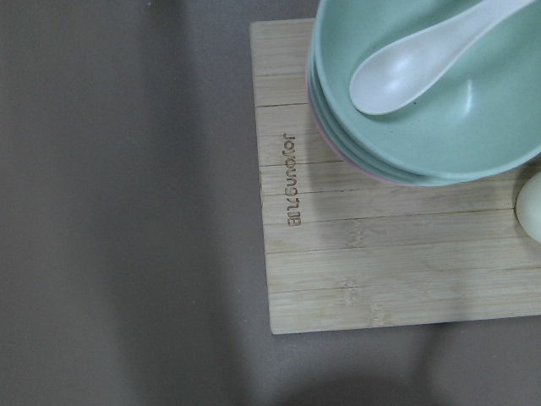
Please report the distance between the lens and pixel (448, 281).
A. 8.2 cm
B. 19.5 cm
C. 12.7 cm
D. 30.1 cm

D. 30.1 cm

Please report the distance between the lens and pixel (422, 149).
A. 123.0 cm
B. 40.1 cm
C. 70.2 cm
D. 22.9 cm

D. 22.9 cm

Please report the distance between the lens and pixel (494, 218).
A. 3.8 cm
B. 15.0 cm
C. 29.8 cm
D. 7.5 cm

C. 29.8 cm

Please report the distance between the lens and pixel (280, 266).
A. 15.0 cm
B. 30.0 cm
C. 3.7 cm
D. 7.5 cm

B. 30.0 cm

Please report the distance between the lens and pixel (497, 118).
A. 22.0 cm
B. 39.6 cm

A. 22.0 cm

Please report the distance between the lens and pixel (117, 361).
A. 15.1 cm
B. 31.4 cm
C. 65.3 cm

B. 31.4 cm

